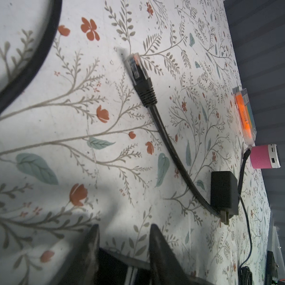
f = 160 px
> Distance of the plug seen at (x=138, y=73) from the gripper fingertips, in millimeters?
113 millimeters, roughly.
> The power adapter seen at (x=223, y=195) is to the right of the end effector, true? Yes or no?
Yes.
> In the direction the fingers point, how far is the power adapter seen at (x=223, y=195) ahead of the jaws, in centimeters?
About 10.1 centimeters along the axis.
